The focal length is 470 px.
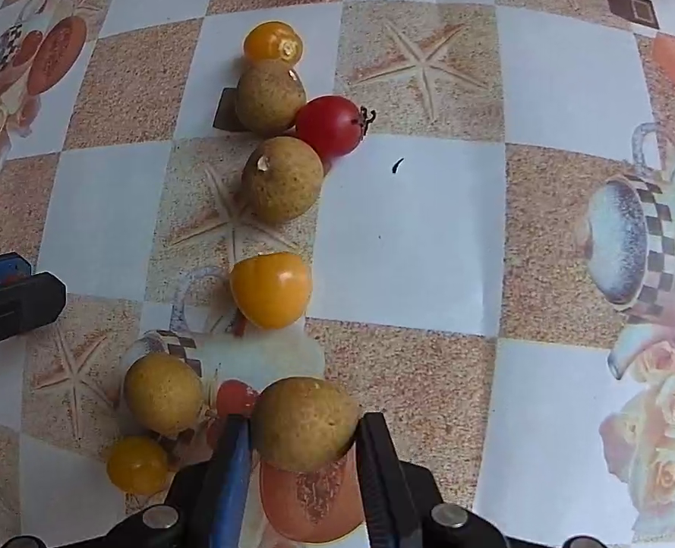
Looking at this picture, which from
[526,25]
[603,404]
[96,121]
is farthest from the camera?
[96,121]

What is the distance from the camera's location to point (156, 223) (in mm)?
170

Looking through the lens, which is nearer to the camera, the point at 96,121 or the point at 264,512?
the point at 264,512

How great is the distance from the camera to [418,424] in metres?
0.140

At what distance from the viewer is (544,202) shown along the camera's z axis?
0.145 metres

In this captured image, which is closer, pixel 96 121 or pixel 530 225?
pixel 530 225

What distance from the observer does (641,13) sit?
15.1 centimetres

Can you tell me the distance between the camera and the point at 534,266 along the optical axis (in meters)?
0.142

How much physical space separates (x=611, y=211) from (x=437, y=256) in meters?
0.065

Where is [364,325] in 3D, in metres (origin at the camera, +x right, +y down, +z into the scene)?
(0.009, 0.017, 0.149)

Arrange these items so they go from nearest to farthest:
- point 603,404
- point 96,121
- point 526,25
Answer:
point 603,404
point 526,25
point 96,121

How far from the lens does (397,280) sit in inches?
5.90

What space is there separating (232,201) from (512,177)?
9.9cm

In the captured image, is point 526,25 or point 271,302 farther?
point 526,25

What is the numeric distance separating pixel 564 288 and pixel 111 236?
0.169 m

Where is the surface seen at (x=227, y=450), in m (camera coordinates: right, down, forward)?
(-0.024, 0.038, 0.094)

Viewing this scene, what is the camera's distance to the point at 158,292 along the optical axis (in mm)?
164

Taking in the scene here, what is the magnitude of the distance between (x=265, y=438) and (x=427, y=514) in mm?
49

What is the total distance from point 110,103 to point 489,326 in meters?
0.184

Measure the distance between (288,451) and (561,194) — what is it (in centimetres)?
11.9

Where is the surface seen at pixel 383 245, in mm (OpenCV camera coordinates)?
(15, -9, 153)

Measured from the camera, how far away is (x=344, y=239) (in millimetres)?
155

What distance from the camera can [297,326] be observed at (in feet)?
0.502
